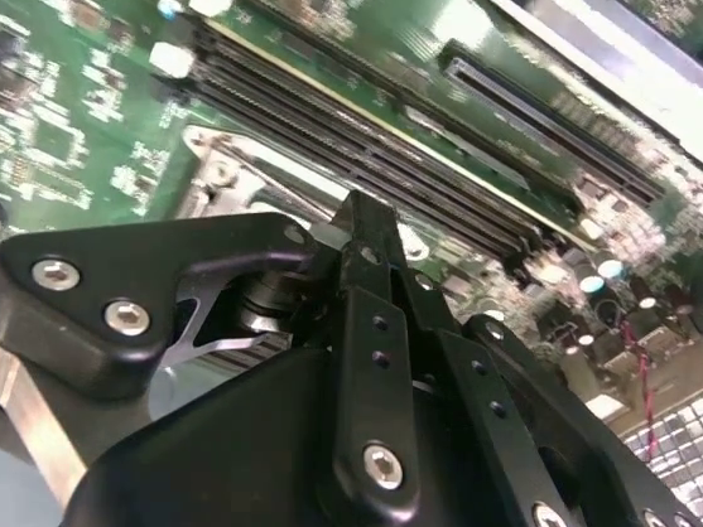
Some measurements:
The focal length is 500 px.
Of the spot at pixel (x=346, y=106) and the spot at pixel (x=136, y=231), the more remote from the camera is the spot at pixel (x=346, y=106).
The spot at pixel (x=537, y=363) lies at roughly 4.6 inches from the camera.
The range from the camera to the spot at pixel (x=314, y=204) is 7.4 inches.
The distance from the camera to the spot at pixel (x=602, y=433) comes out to 4.0 inches.
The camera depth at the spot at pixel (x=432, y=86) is 6.4 inches.
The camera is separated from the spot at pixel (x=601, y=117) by 6.6 inches.
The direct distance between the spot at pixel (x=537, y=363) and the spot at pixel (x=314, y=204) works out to 4.0 inches.
